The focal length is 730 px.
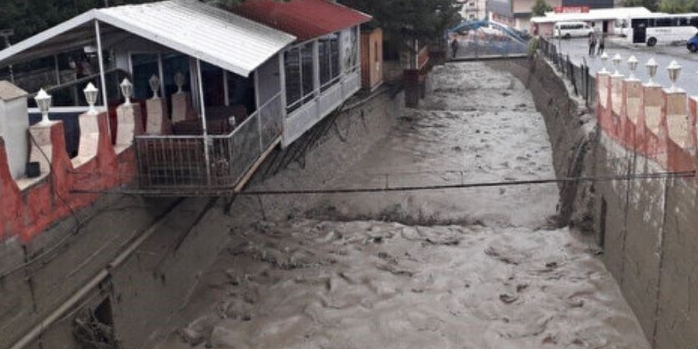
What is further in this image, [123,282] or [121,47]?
[121,47]

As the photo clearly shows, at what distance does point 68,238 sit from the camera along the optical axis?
33.2 feet

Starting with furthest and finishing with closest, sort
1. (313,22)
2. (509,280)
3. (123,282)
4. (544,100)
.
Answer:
(544,100) > (313,22) > (509,280) > (123,282)

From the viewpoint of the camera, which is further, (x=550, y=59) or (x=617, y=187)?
(x=550, y=59)

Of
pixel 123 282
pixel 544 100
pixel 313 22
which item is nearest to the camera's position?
pixel 123 282

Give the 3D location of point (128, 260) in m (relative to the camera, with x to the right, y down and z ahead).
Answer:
(-3.49, 1.35, 11.73)

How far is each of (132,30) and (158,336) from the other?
5.08 metres

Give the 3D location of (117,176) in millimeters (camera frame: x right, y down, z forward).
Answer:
(-3633, 27, 11546)

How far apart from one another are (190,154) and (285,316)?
3.41 metres

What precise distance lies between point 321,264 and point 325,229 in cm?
227

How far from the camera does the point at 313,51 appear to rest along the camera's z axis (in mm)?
17990

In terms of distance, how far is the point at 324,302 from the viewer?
13.7 m

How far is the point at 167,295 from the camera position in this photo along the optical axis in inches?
512

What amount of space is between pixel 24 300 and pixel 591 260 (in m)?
10.9

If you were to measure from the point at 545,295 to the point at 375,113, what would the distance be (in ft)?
54.5

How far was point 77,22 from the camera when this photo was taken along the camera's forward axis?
11565 mm

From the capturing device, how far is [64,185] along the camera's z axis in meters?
10.2

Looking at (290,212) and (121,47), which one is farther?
(290,212)

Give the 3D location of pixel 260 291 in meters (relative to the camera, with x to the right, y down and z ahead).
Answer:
(-1.68, 2.24, 14.12)

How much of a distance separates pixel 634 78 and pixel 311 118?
7465mm

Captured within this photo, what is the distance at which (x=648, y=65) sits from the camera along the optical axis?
12.9 meters

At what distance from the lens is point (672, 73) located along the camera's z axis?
11253 millimetres

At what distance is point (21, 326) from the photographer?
8877mm
